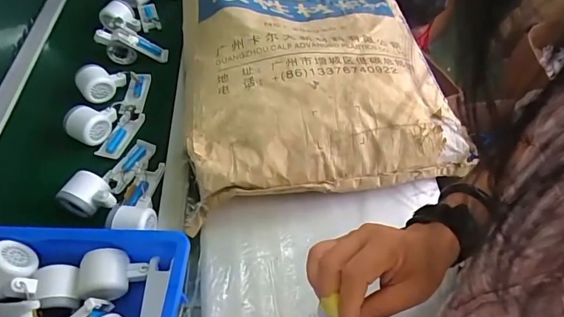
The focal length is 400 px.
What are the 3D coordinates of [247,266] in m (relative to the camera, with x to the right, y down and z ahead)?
(-0.048, 0.150, 0.574)

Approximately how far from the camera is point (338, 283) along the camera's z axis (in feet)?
0.99

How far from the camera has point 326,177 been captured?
0.60 metres

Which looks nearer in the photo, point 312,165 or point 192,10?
point 312,165

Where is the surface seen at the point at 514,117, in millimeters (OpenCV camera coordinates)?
(851, -151, 1414)

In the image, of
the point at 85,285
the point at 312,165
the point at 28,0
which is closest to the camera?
the point at 85,285

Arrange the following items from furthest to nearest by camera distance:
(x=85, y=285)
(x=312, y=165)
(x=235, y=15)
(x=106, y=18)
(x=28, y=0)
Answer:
(x=28, y=0) > (x=106, y=18) > (x=235, y=15) > (x=312, y=165) > (x=85, y=285)

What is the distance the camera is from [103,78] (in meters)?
0.77

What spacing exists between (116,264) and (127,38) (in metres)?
0.48

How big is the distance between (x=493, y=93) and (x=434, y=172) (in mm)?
1419

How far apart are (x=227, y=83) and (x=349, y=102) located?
0.20 metres

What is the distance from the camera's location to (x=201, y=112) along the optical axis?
2.066ft

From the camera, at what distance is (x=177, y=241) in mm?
528

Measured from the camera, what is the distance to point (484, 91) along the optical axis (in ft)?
5.85

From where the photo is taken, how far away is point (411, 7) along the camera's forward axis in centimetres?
126.0

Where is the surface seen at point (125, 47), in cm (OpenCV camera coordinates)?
(-31.3, -22.5, 82.1)

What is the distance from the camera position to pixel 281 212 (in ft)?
2.00

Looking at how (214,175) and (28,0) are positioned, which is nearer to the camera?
(214,175)

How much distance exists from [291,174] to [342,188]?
0.08 m

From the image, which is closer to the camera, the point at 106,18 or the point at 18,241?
the point at 18,241

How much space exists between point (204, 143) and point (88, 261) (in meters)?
0.21

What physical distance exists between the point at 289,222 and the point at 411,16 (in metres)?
0.99

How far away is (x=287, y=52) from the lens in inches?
26.06
